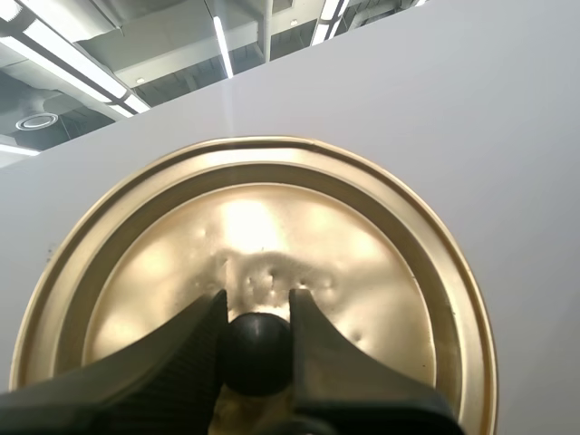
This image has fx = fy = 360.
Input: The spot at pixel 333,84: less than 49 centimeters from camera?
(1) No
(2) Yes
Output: 2
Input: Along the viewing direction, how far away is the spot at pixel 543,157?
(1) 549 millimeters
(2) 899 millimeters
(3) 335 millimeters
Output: 3
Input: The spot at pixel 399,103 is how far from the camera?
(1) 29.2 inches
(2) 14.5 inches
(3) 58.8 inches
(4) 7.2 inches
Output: 2
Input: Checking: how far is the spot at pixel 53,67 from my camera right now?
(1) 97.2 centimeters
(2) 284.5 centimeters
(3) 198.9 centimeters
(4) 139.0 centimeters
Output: 4
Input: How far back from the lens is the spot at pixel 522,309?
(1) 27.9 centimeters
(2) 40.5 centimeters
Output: 1
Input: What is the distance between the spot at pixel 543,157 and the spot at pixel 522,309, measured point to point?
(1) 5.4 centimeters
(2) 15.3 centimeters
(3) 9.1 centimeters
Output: 2
